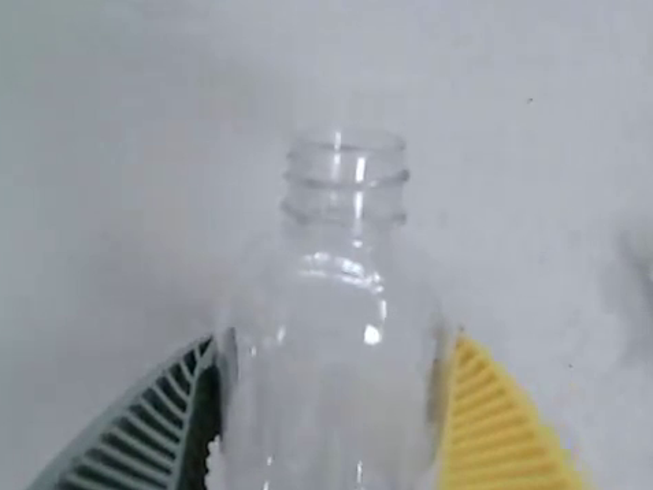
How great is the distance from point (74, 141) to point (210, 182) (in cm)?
5.1

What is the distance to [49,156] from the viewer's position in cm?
22.0

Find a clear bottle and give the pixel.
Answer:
(345, 190)

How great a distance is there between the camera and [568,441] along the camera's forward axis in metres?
0.218

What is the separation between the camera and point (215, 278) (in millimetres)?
223

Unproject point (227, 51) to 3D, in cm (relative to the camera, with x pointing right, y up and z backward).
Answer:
(-3.4, 6.7, -21.2)

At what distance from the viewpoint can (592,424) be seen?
0.715ft

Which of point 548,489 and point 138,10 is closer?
point 548,489

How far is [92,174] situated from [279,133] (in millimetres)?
70

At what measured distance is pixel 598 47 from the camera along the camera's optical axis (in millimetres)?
202

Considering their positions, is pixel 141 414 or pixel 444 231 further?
pixel 444 231

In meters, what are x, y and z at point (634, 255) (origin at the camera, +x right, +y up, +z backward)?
(0.102, -0.003, -0.210)

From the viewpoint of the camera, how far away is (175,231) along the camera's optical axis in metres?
0.222

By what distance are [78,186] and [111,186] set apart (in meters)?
0.012

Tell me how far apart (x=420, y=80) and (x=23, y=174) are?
0.145m

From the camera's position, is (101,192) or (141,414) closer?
(141,414)

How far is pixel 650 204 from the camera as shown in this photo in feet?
0.678

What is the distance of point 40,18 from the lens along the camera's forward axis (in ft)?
0.705
